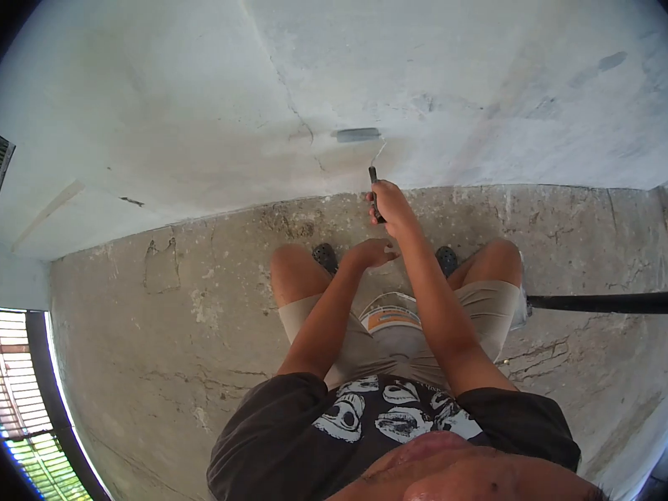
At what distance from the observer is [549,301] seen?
2.931 ft

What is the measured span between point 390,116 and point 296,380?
0.62 meters

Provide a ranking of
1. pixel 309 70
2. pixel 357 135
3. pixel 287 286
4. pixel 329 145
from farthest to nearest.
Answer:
1. pixel 329 145
2. pixel 357 135
3. pixel 287 286
4. pixel 309 70

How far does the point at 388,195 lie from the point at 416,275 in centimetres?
15.3

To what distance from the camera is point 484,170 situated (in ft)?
2.82

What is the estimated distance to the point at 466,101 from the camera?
49.1 cm

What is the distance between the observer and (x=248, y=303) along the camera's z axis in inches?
43.31

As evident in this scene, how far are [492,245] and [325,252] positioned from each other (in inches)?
25.76

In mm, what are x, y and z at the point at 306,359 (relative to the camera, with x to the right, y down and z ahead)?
(-53, 203, 446)

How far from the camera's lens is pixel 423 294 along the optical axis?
1.419ft

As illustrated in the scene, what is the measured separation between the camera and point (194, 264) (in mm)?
1142

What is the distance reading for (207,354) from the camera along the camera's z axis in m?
1.07

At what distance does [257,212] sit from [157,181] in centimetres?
49.9

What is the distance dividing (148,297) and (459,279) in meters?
1.51

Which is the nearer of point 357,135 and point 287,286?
point 287,286

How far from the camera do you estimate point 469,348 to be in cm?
36.2

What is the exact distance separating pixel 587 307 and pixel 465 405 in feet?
4.39

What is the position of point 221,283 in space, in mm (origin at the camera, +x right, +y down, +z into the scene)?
(-529, 155, 1121)

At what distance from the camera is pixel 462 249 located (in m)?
1.00

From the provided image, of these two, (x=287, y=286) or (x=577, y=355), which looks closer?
(x=287, y=286)

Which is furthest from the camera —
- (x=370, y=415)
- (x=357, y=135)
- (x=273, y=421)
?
(x=357, y=135)

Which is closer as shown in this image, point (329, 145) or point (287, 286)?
point (287, 286)

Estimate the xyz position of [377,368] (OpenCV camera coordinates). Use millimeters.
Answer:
(97, 270, 539)
